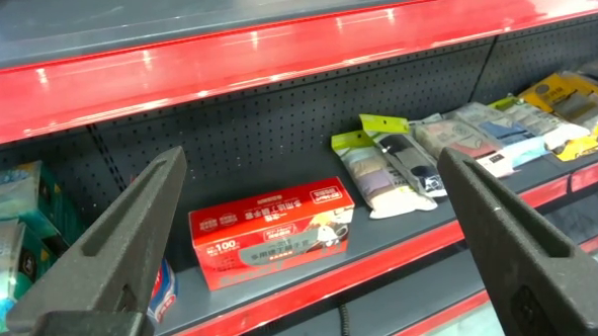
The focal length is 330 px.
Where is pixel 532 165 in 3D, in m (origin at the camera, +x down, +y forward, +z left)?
(-0.006, 0.745, -0.524)

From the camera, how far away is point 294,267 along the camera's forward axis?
55.2 cm

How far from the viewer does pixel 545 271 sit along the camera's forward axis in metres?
0.076

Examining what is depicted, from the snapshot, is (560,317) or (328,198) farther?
(328,198)

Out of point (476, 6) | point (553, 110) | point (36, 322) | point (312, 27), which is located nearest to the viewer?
point (36, 322)

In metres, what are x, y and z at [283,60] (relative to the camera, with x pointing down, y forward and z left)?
(-0.080, 0.244, 0.011)

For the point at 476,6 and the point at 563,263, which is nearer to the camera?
the point at 563,263

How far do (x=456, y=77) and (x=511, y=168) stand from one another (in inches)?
10.14

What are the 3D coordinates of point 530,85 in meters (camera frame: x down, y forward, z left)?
(-0.236, 0.948, -0.661)

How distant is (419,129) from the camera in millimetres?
783

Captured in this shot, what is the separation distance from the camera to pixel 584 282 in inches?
2.88

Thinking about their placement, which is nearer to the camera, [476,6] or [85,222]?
[476,6]

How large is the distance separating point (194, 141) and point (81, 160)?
201 millimetres

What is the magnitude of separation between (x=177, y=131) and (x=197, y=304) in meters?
0.315

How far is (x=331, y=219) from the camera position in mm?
501

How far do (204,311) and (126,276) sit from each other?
475 millimetres

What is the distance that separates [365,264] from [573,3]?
17.55 inches

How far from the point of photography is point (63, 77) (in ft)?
0.643

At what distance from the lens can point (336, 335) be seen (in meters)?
0.863

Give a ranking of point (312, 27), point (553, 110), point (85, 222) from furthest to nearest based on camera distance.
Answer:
point (553, 110) → point (85, 222) → point (312, 27)

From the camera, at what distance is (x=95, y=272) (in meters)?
0.072

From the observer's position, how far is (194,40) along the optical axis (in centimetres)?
21.6

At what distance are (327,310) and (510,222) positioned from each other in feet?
2.948
